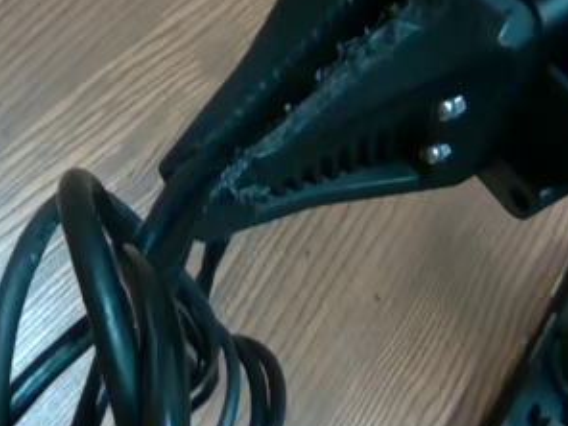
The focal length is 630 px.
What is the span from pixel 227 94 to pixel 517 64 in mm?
59

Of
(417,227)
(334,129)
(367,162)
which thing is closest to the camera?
(334,129)

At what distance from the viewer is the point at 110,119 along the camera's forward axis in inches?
17.23

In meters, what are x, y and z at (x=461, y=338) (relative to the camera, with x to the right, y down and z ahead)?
(0.123, 0.090, 0.467)

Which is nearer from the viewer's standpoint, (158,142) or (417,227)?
(158,142)

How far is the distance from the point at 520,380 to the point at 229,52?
0.316 m

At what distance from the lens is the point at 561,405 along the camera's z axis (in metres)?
0.438

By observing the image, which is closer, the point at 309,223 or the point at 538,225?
the point at 309,223

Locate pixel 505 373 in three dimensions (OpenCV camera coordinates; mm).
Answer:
(153, 113, 468)

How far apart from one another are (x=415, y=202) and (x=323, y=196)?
35.0cm

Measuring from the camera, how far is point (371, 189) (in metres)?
0.167

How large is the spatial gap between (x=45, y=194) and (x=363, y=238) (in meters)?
0.229

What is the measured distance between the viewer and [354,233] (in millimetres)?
471

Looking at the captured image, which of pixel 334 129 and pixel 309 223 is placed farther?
pixel 309 223

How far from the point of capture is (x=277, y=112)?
14.6 centimetres

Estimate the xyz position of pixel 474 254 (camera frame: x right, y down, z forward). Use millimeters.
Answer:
(140, 32, 501)

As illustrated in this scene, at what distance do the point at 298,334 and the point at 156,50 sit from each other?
9.37 inches

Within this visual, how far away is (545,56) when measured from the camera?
139mm

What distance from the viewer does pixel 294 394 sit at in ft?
1.331

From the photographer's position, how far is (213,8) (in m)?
0.512

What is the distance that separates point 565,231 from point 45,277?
40.4cm

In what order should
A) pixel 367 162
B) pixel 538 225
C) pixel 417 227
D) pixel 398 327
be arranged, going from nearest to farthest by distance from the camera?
pixel 367 162 < pixel 398 327 < pixel 417 227 < pixel 538 225

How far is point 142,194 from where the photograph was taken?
42.4 centimetres
